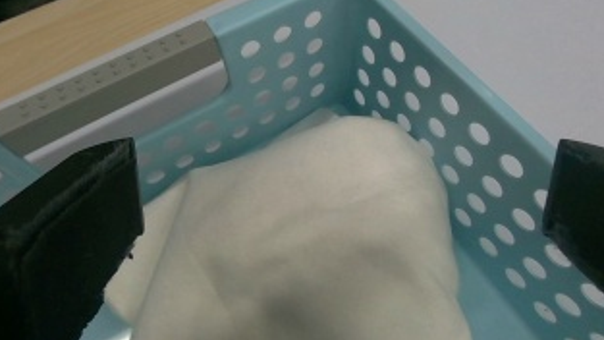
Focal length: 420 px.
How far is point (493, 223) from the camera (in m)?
0.162
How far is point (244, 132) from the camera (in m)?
0.206
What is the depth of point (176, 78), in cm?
15.9
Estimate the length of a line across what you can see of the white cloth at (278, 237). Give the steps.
True size ≈ 12.5 cm
Edges: (153, 237), (450, 237)
Size in pixels = 450 − 153 = 297 px
